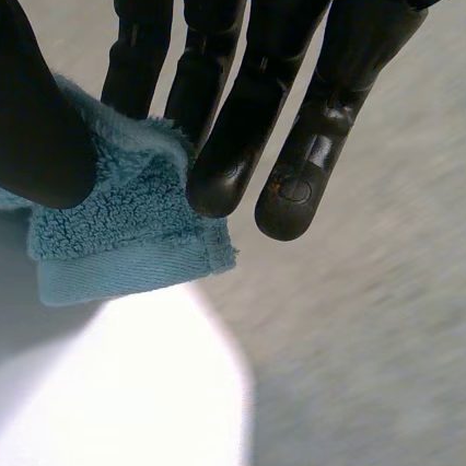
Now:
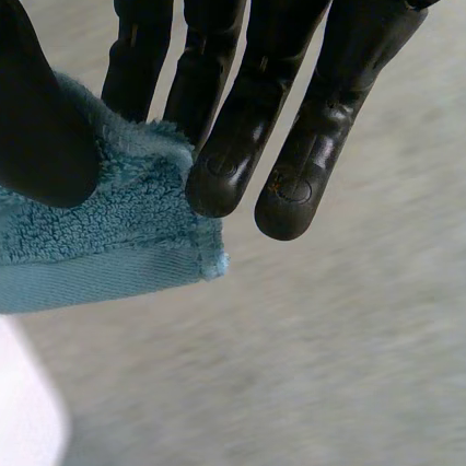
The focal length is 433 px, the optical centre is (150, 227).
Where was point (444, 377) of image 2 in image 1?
out of view
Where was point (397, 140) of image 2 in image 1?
out of view
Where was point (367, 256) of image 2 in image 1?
out of view
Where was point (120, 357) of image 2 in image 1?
[299, 299]
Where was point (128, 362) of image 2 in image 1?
[308, 304]
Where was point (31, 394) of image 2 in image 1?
[208, 342]
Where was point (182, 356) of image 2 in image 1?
[370, 293]
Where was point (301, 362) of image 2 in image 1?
out of view
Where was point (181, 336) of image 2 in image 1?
[367, 271]
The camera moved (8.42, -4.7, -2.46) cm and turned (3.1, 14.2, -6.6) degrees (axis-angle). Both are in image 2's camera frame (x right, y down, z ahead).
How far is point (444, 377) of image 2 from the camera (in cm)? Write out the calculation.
In image 1: out of view, so can't triangulate
Depth by eye ≈ 63.7 cm
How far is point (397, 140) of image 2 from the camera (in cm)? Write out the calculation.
In image 1: out of view, so can't triangulate
Depth by eye ≈ 57.9 cm
